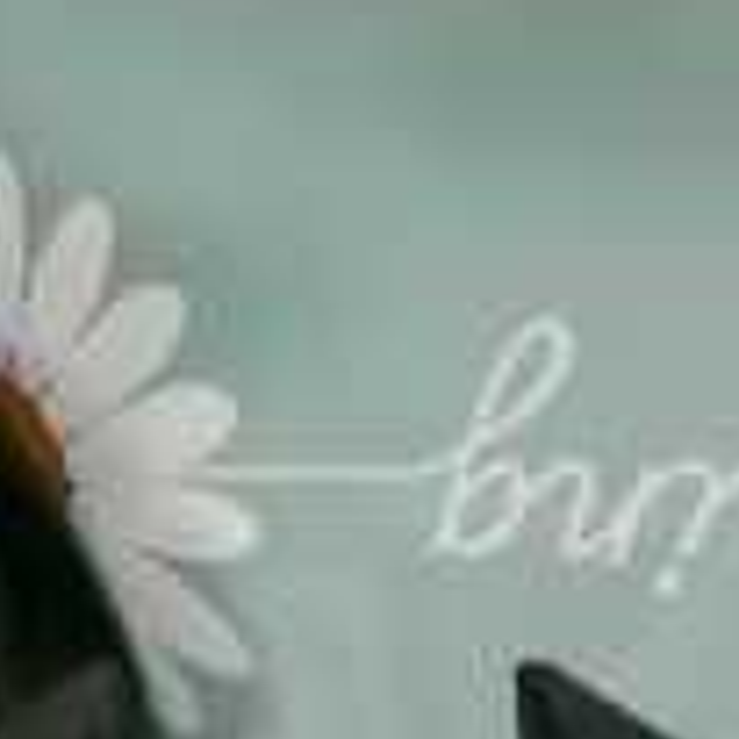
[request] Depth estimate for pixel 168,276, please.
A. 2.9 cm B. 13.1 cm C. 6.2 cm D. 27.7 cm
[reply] D.
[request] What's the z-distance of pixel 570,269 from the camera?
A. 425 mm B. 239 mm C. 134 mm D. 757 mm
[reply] B.
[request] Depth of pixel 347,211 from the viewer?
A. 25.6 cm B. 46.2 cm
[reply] A.
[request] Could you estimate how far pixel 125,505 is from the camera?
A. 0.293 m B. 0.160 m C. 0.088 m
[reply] A.
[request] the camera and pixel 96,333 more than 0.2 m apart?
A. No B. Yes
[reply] B.
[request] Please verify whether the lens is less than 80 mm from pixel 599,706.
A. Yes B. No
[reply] B.
